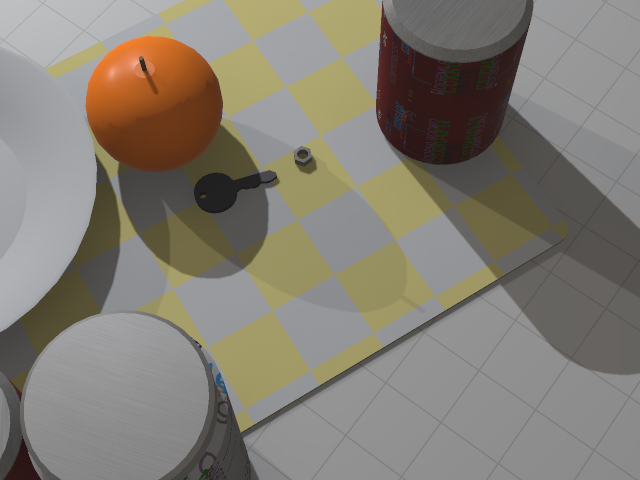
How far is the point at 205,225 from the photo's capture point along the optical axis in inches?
22.89

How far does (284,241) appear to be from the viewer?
577mm

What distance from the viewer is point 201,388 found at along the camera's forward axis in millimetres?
390

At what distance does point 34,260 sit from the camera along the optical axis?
0.56 meters

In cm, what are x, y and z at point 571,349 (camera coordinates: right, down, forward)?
(13.3, 5.8, 55.0)

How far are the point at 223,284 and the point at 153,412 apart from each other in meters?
0.18

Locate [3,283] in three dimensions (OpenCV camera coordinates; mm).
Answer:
(-169, 23, 558)

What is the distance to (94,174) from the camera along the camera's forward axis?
0.57m

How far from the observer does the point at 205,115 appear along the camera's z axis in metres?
0.56

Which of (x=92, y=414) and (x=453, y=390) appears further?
(x=453, y=390)

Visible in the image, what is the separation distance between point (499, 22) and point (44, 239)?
26.6 cm

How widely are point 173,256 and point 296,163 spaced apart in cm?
8.8

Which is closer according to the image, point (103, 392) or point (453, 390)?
point (103, 392)

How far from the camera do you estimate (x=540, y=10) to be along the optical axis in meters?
0.64

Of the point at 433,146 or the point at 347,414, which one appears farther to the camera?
the point at 433,146

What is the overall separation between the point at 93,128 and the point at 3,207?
0.240 ft

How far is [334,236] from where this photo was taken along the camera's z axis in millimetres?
577
